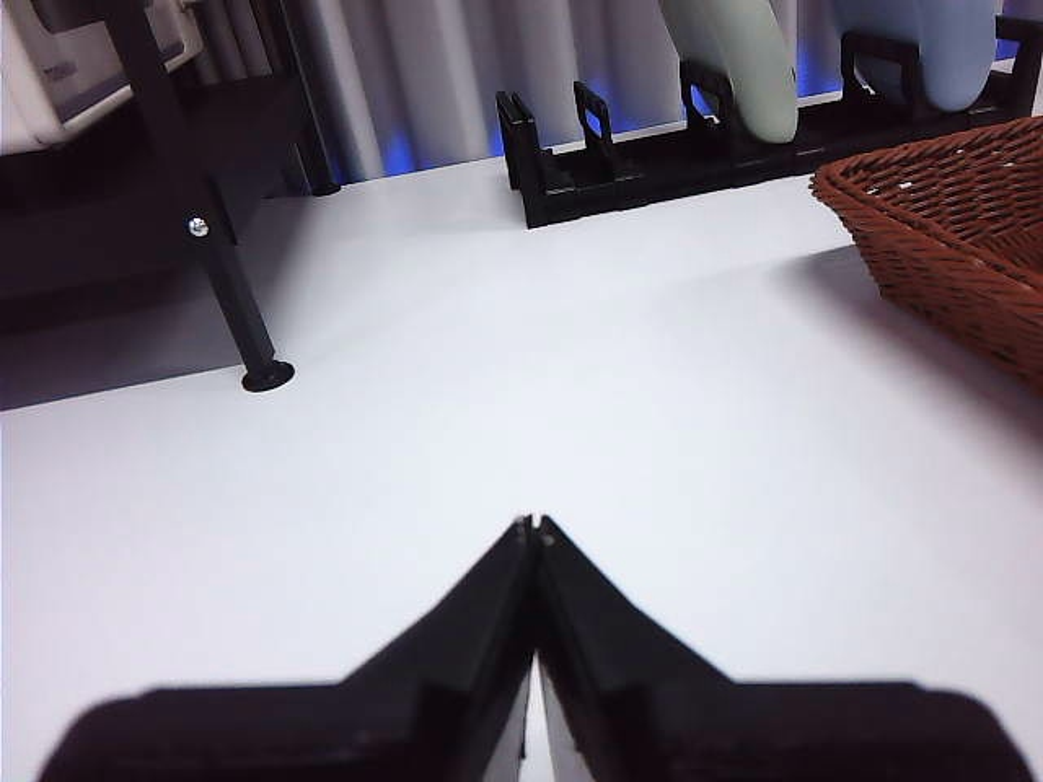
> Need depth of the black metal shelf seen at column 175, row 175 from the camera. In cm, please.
It's 34.6 centimetres away.
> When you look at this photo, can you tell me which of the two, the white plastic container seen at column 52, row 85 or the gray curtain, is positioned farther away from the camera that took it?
The gray curtain is further.
